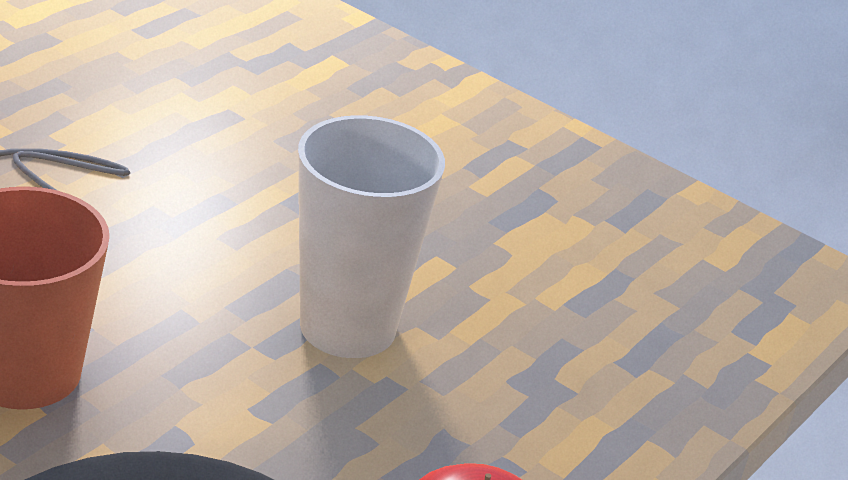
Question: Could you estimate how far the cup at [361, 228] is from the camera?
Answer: approx. 799 mm

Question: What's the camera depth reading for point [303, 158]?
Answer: approx. 804 mm

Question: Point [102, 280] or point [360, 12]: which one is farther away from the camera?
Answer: point [360, 12]

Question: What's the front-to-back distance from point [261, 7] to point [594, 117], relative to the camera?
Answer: approx. 1328 mm

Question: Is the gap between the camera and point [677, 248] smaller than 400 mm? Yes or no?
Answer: no

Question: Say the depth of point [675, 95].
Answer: approx. 2566 mm

